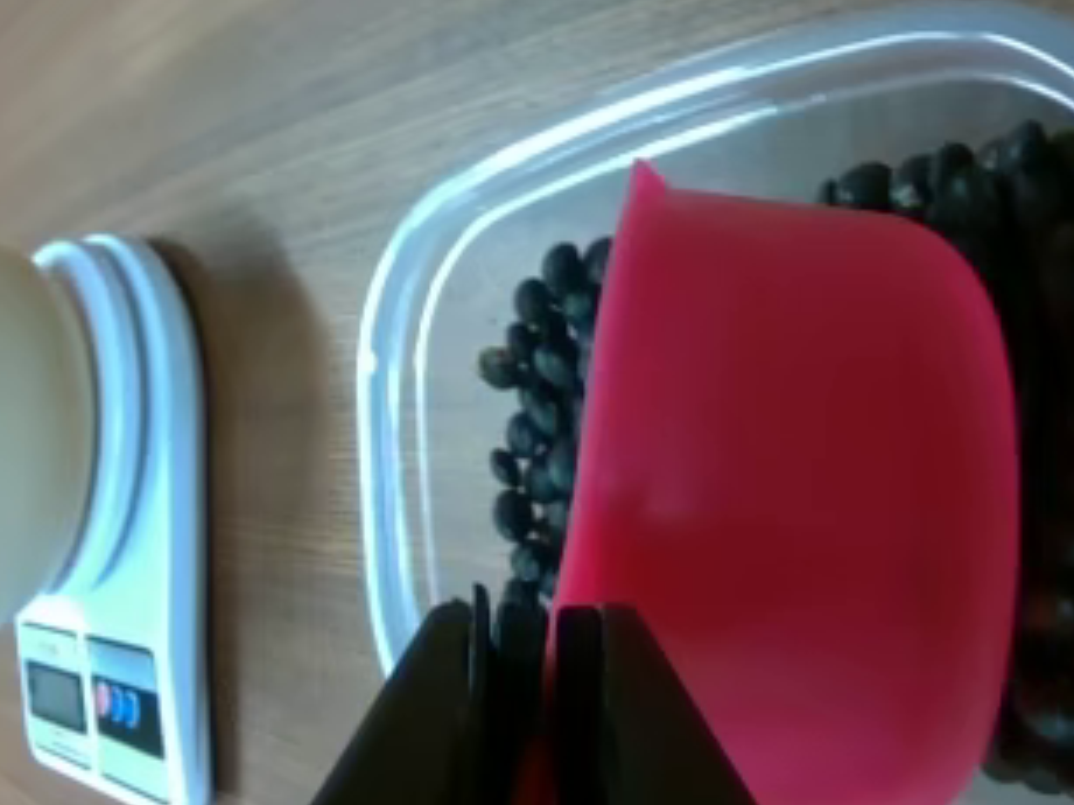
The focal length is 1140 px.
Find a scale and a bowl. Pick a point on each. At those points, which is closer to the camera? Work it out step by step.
Scale: pixel (113, 687), depth ≈ 42.6 cm
Bowl: pixel (876, 85), depth ≈ 16.5 cm
Compare the depths: 16.5 < 42.6
Closer: bowl
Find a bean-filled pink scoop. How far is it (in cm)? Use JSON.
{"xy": [799, 484], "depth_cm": 12.4}
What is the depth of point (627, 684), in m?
0.076
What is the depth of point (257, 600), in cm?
39.5
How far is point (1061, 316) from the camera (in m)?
0.151
